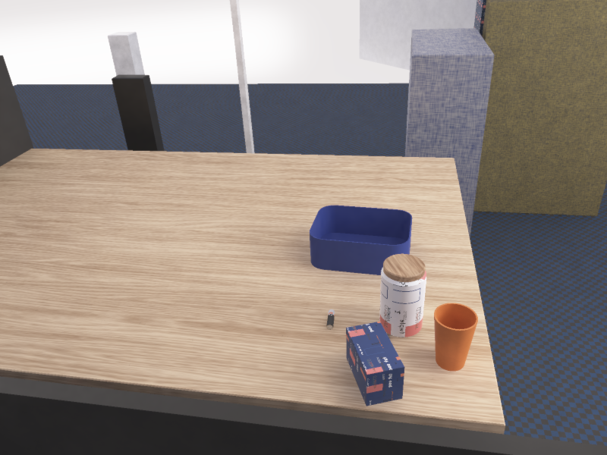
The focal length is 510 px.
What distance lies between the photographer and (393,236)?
1374 millimetres

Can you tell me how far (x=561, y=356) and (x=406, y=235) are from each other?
918 mm

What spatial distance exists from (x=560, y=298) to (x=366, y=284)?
1.296 metres

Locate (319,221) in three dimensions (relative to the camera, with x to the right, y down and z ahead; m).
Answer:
(0.044, -0.017, 1.362)

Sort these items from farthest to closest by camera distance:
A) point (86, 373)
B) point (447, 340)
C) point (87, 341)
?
point (87, 341) > point (86, 373) > point (447, 340)

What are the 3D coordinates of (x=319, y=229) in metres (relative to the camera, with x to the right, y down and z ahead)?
(0.044, 0.005, 1.371)

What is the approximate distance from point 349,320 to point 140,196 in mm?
917

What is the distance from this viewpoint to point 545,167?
2.591m

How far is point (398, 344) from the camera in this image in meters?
1.021

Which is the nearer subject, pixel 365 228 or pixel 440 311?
pixel 440 311

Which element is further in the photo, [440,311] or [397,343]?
[397,343]

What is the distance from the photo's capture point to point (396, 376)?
0.871 m

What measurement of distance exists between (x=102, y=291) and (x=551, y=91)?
218.3cm

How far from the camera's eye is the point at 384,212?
134.4cm

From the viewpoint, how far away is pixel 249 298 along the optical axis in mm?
1176

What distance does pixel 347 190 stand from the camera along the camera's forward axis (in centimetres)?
164.4

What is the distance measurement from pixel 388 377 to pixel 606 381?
1.247 metres

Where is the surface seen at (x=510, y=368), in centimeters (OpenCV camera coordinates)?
(72.5, 49.6, 178.4)

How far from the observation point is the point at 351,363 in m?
0.956

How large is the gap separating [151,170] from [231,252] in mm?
694

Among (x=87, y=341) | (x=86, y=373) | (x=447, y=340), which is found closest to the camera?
(x=447, y=340)

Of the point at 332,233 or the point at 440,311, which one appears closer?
the point at 440,311

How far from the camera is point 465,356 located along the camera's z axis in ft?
3.083
